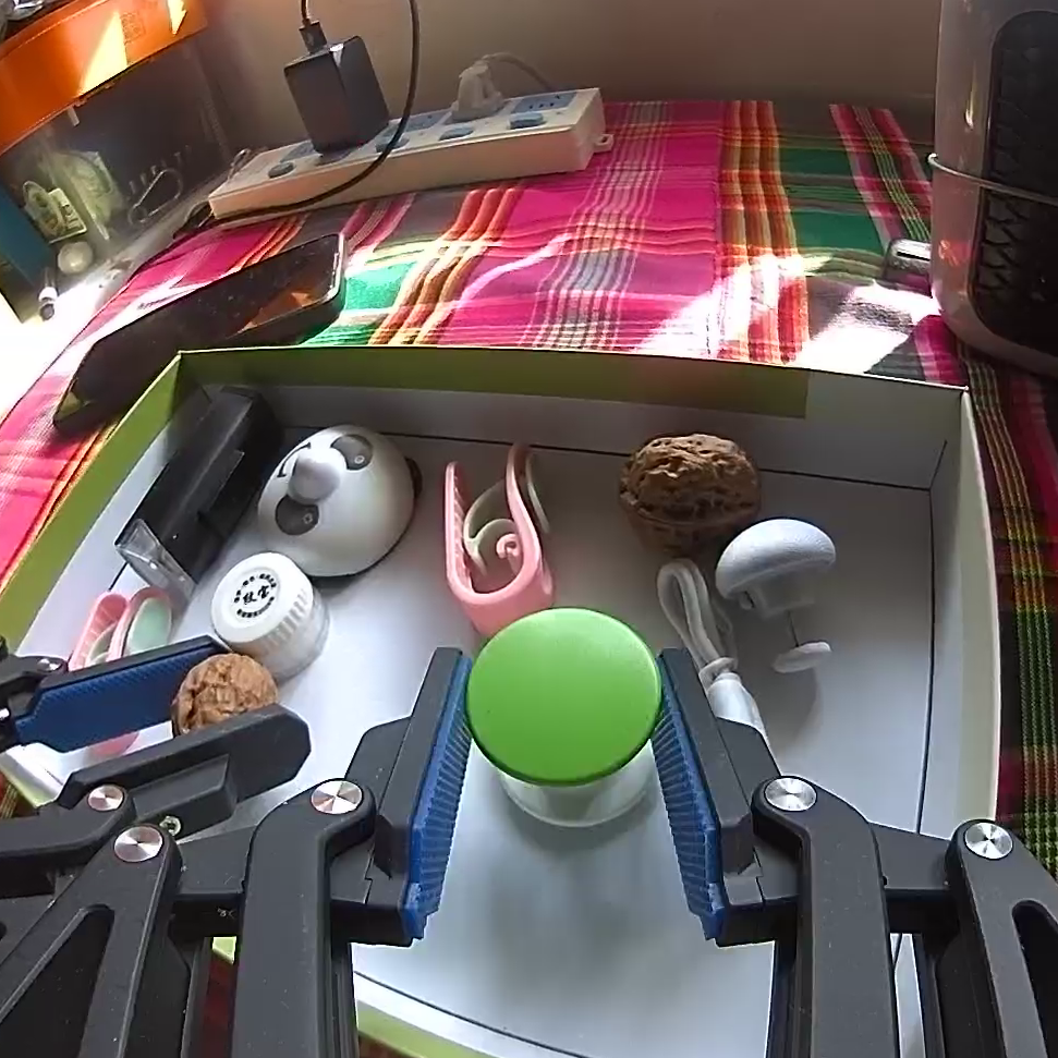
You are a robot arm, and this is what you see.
**Question:** What's the minimum gripper opening that fits around the green lid at (561, 691)?
(1) 21 millimeters
(2) 32 millimeters
**Answer:** (2)

